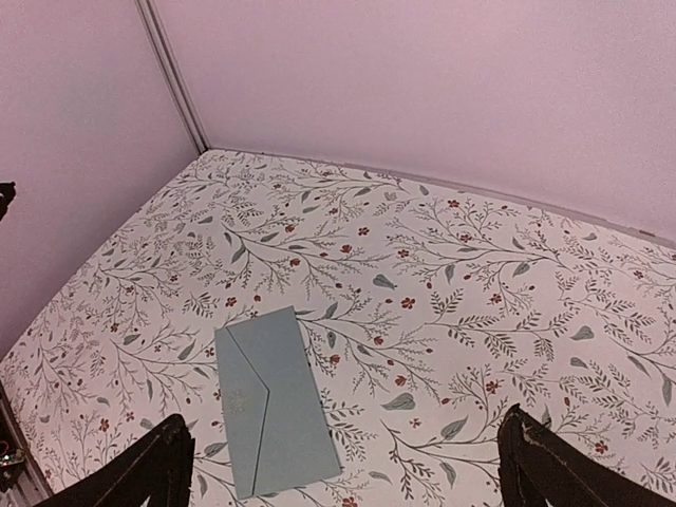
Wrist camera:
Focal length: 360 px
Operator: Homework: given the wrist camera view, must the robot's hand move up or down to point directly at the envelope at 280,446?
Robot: down
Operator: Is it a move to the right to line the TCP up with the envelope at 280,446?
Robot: No
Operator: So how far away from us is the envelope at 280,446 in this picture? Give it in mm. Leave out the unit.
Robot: 328
